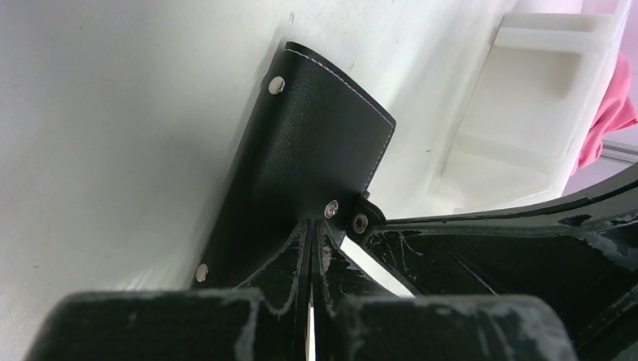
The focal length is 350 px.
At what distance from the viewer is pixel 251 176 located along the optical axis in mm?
127

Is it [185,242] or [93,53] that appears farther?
[185,242]

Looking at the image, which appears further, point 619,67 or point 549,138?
point 619,67

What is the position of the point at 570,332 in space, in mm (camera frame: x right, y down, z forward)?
(85, 51, 118)

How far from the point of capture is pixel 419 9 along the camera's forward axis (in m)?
0.192

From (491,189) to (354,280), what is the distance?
0.224 metres

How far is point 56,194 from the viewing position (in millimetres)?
92

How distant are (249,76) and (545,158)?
22.2 centimetres

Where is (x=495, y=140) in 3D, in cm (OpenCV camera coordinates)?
(13.5, -3.1, 27.0)

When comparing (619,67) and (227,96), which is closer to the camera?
(227,96)

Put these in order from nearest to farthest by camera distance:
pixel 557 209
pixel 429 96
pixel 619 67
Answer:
pixel 557 209 < pixel 429 96 < pixel 619 67

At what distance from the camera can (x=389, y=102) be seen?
0.200m

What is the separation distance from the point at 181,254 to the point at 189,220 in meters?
0.014

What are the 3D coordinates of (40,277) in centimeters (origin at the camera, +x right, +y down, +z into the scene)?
(-7.7, 2.7, 9.5)

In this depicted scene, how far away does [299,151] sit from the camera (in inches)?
5.34

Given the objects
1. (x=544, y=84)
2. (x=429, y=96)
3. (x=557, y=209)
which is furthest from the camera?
(x=544, y=84)

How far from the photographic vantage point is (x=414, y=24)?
194 mm

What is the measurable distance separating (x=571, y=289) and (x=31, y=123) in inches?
6.67

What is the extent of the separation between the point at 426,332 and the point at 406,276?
12.9 cm

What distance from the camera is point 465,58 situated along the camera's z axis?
0.260 metres

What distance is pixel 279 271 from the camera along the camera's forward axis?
89mm

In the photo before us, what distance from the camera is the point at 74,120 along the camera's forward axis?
0.089 meters

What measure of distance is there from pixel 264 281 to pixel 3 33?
0.078 meters
